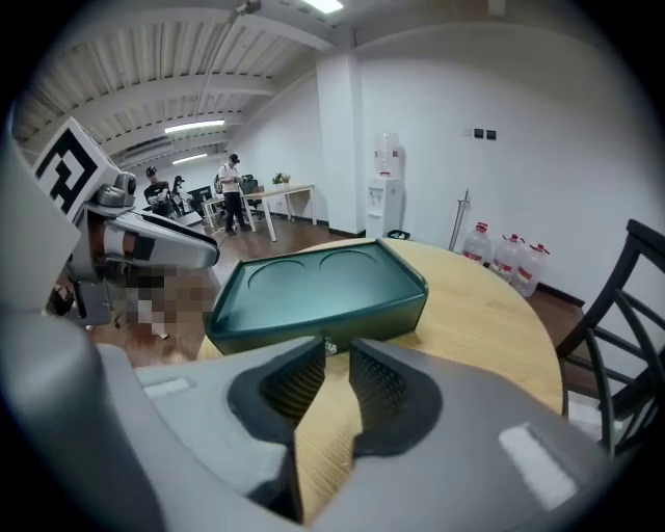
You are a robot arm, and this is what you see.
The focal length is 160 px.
**How far is the box seen at <313, 286> from where the picture was taken?
A) 175 mm B) 85 mm**
A

**Which is the more distant of the surface at <437, 260> and the surface at <344, 230>?
A) the surface at <437, 260> B) the surface at <344, 230>**
B

**Depth of the surface at <384, 302> from the viewer?
A) 225 mm B) 150 mm**
B

**Quick one: depth of the surface at <291, 222>?
A) 960 mm B) 2912 mm C) 1672 mm**
B

**Distance from camera to the surface at <294, 322>: does it exceed 300 mm?
A) Yes B) No**
B

**Distance from the surface at <291, 222> to the box seen at <313, 286>?
A) 4732 mm B) 7497 mm C) 2987 mm D) 11878 mm**
C

